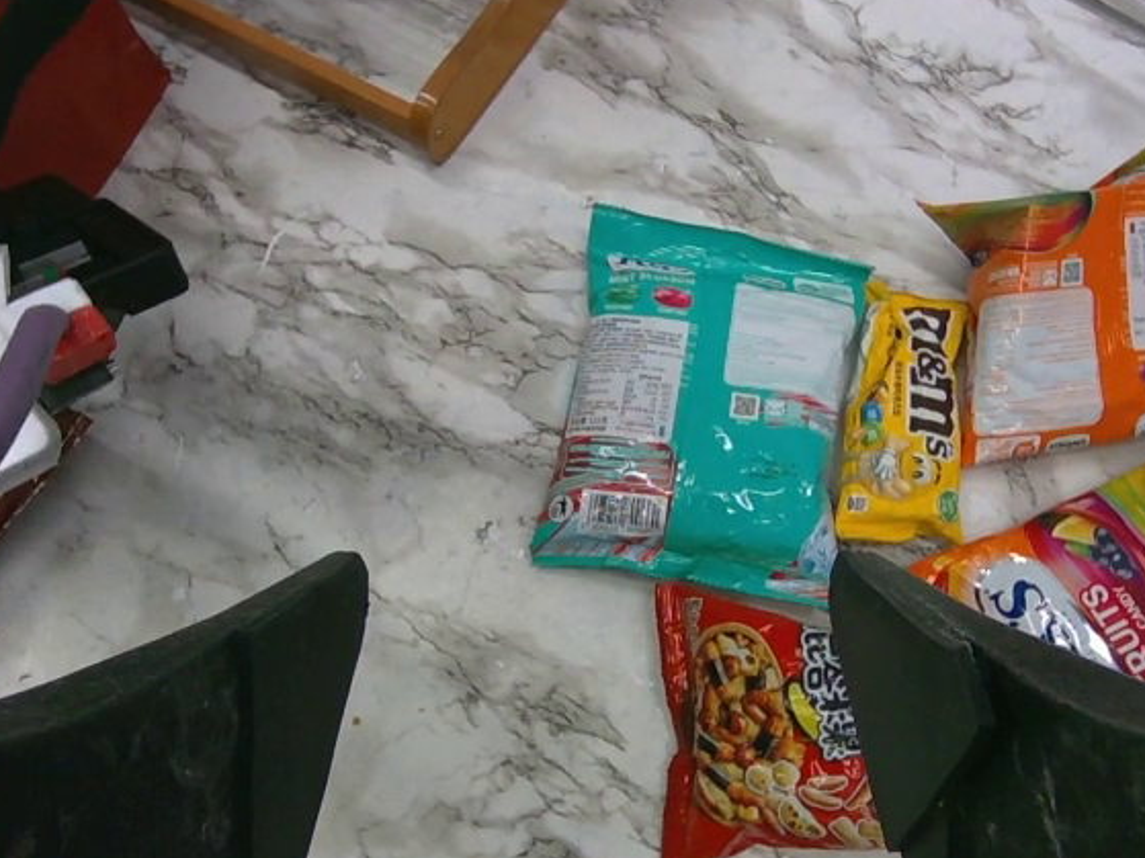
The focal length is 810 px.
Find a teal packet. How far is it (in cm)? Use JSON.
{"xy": [693, 463], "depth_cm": 33.6}
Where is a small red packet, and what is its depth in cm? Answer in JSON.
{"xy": [769, 770], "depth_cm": 29.4}
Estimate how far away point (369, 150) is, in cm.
41.4
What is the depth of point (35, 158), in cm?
36.0
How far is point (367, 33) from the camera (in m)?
0.43
